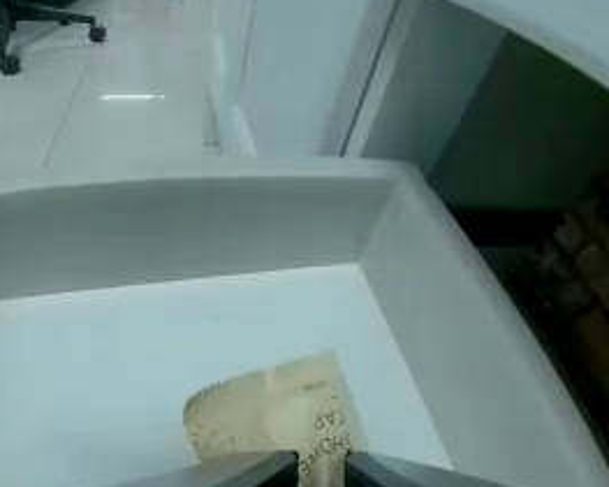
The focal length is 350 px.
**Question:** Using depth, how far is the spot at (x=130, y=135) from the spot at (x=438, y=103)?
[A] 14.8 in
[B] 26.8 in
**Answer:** [B] 26.8 in

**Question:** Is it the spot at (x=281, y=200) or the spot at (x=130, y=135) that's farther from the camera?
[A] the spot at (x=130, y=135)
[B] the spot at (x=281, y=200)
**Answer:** [A] the spot at (x=130, y=135)

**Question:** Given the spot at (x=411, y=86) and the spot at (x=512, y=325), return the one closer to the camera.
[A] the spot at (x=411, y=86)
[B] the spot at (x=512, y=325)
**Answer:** [B] the spot at (x=512, y=325)

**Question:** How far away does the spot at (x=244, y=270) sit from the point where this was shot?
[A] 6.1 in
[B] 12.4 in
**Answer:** [A] 6.1 in

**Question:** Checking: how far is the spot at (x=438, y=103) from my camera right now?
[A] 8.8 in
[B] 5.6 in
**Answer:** [B] 5.6 in

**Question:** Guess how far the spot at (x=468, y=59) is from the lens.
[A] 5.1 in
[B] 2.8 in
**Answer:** [A] 5.1 in

